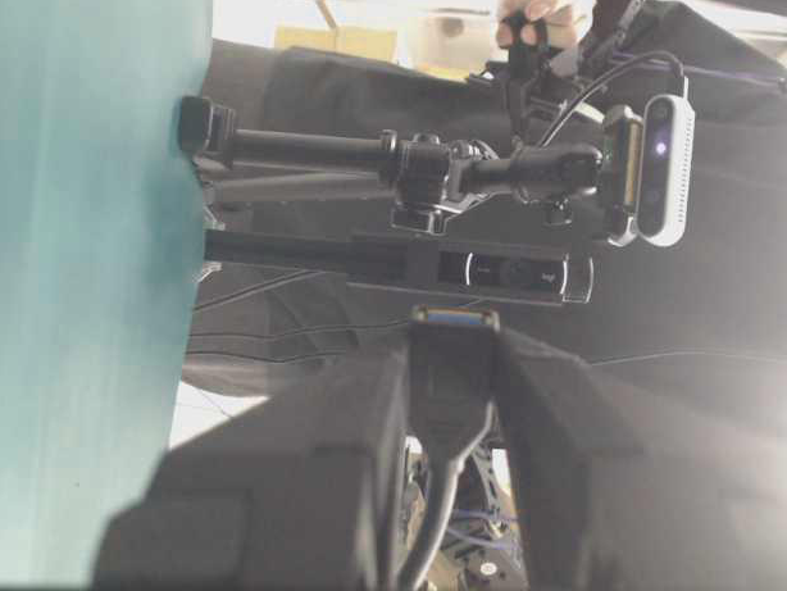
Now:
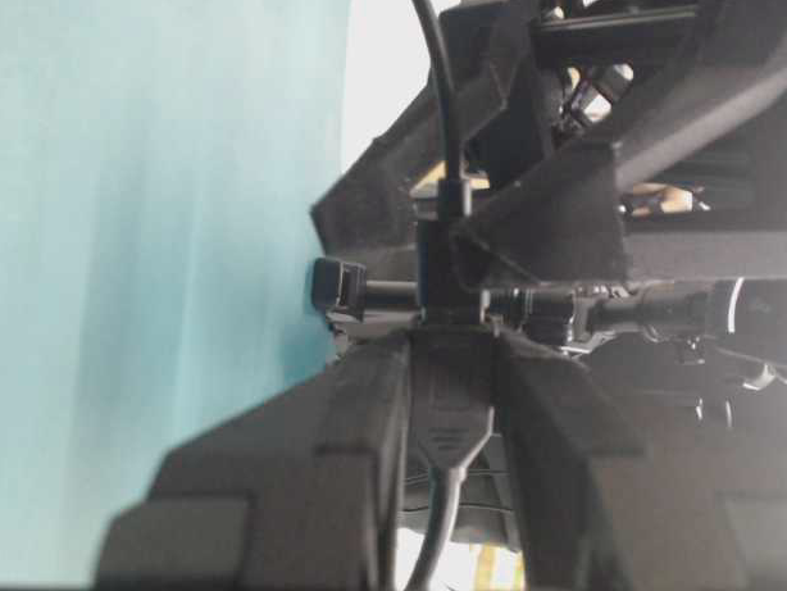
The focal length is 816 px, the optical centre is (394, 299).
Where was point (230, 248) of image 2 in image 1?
[90, 67]
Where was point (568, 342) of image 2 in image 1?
[442, 201]
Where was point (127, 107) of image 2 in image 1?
out of view
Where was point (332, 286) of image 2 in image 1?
[201, 128]
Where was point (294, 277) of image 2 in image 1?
[159, 114]
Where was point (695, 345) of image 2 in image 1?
[563, 206]
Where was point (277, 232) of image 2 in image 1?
[142, 61]
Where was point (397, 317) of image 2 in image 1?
[268, 169]
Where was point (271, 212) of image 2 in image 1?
[135, 36]
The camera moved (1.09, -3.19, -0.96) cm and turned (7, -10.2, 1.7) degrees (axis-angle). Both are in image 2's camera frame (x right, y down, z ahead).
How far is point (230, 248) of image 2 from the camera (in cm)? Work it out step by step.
Match in image 1: (90, 67)
Lens distortion: small
Corrected for the turn = (90, 67) rotated by (-7, 10.2, -1.7) degrees = (248, 187)
Parallax in y = 187 - 248 = -61 px
Pixels from centre = 187 - 299 = -112 px
Depth = (focal length * move down - pixels from centre * move ahead) / parallax = (816 * (-3.19) - (-112) * (-0.96)) / (-61) = (-2603.04 - 107.52) / (-61) = -2710.56 / (-61) = 44.4 cm
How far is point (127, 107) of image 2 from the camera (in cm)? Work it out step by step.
Match in image 1: out of view, so can't triangulate
Estimated depth: about 34.7 cm
